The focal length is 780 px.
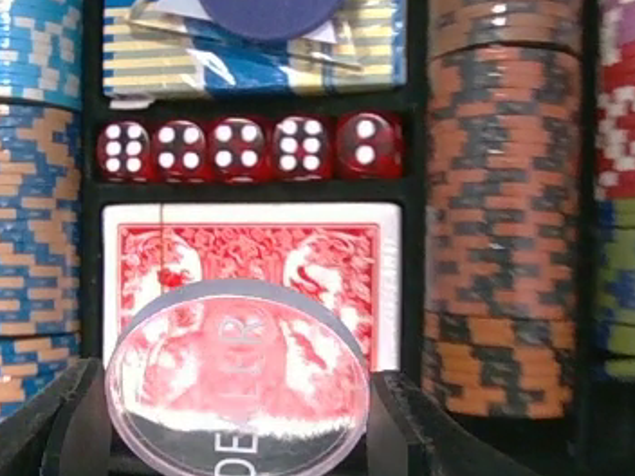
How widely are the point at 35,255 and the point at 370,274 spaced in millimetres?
98

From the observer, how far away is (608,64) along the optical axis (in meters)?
0.203

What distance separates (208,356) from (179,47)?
0.121 m

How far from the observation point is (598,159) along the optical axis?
20.6 cm

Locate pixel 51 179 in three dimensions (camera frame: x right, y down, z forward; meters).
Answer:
(-0.079, -0.017, 0.229)

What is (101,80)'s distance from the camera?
0.789 ft

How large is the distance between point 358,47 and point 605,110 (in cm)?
6.7

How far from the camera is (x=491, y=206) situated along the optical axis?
196 millimetres

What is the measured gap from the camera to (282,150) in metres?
0.226

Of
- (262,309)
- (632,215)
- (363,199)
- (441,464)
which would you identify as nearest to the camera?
(441,464)

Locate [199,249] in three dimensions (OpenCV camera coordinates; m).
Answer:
(-0.035, 0.004, 0.232)

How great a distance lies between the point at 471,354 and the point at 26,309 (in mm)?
126

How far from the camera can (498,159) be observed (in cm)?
19.6

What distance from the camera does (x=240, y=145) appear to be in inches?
8.99

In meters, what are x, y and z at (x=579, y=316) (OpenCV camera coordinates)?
(0.068, 0.021, 0.208)

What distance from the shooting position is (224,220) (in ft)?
0.757

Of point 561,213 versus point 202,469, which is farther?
point 561,213

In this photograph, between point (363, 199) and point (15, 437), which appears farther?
point (363, 199)

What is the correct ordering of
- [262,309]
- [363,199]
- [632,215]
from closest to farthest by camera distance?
[262,309] → [632,215] → [363,199]

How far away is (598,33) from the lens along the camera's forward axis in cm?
20.9

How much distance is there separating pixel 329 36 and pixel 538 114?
61 mm

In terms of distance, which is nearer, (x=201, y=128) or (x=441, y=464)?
(x=441, y=464)
